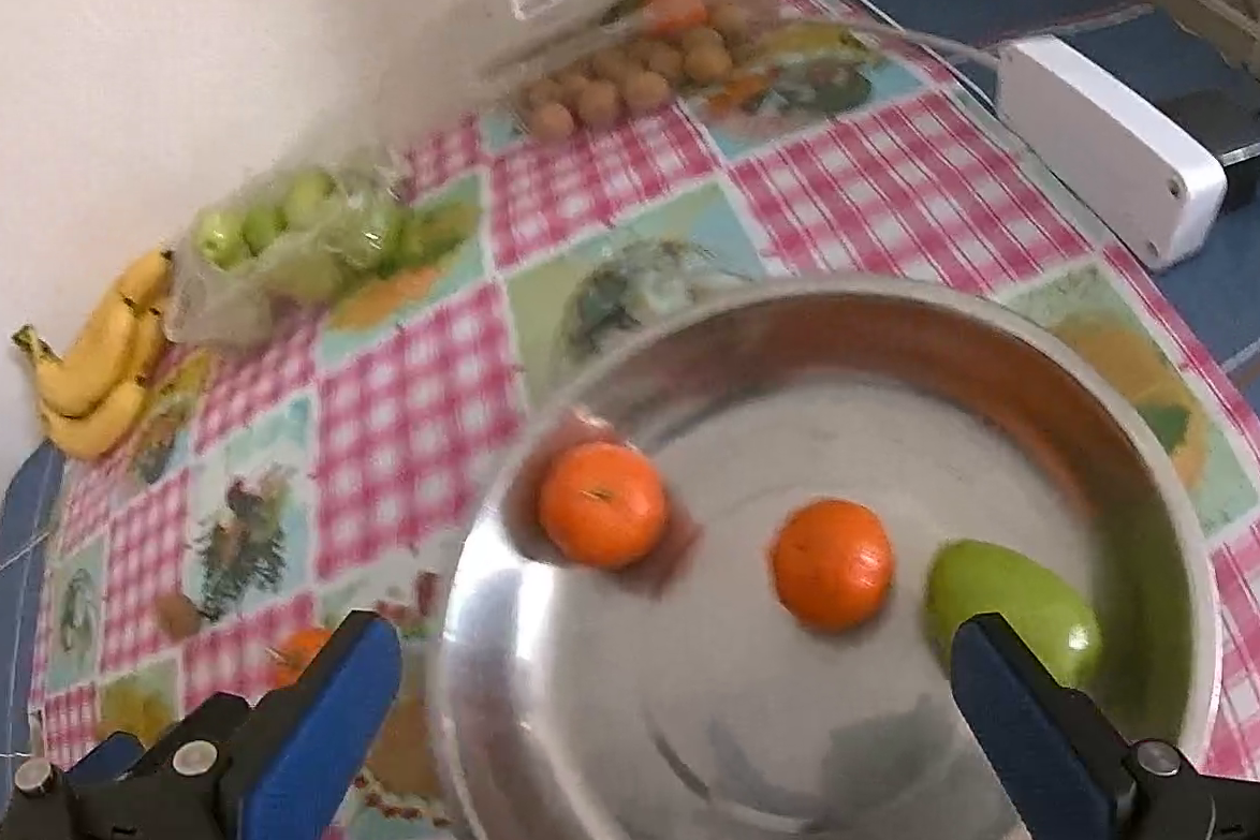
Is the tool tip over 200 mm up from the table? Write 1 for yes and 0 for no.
0
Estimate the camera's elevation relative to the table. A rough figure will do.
The camera is at 201 mm.
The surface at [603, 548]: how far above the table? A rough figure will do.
It's 24 mm up.
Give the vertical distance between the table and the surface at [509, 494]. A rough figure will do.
It's 27 mm up.
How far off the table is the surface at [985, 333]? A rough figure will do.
Its height is 29 mm.
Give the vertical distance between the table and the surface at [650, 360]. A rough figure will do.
Its height is 27 mm.
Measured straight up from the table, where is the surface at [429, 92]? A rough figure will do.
Its height is 29 mm.
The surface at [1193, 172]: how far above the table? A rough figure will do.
Its height is 46 mm.
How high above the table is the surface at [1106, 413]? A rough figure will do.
Its height is 31 mm.
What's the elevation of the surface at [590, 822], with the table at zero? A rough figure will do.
It's 0 mm up.
